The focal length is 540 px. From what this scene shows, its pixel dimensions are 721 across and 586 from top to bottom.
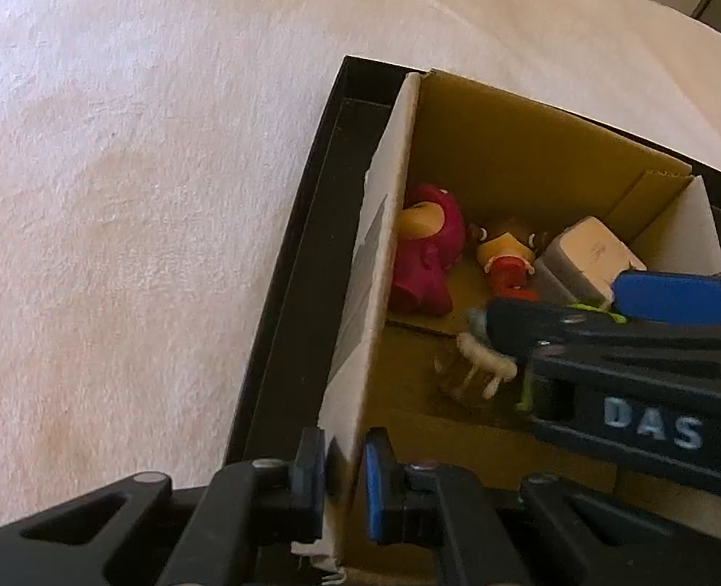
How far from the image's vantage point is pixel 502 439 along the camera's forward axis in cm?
23.6

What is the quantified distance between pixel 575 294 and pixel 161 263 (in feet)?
0.675

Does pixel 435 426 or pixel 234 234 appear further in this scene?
pixel 234 234

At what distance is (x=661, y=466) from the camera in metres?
0.091

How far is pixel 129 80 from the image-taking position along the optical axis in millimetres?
327

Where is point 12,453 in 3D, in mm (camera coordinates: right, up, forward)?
(-161, -73, 205)

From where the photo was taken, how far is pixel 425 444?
232mm

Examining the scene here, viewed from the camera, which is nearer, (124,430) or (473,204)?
(124,430)

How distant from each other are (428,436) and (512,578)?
0.571 ft

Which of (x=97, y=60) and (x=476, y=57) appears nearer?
(x=97, y=60)

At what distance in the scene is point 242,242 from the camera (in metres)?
0.275

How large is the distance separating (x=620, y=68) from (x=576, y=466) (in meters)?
0.362

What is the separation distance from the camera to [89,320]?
0.242m

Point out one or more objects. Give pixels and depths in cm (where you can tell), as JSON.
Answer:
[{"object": "black tray", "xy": [297, 261], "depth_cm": 27.2}, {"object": "pale pink bedspread", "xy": [28, 152], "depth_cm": 28.7}, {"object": "figurine", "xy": [479, 363]}]

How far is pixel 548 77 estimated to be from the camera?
1.285ft

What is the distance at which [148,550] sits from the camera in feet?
0.226

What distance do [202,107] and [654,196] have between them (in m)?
0.270

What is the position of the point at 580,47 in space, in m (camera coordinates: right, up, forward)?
(0.197, 0.220, 0.421)
